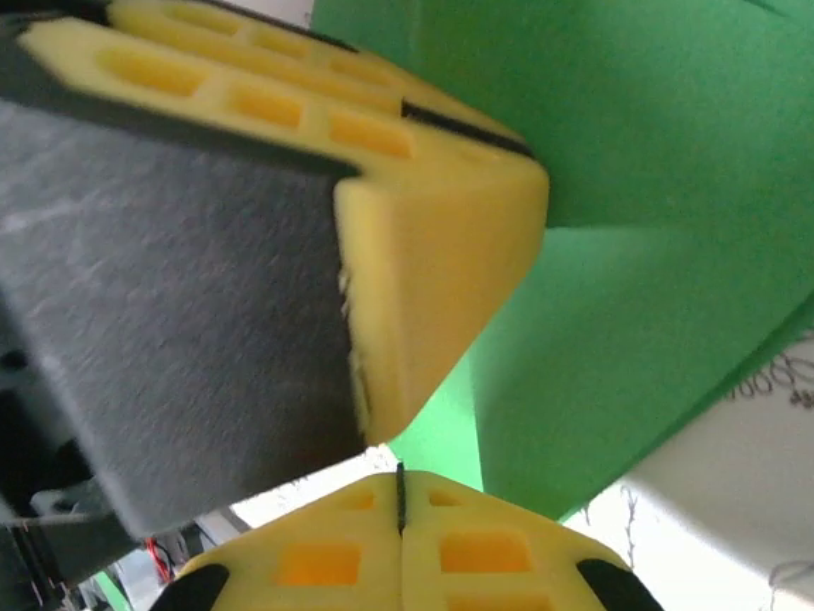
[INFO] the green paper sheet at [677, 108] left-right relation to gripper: Right.
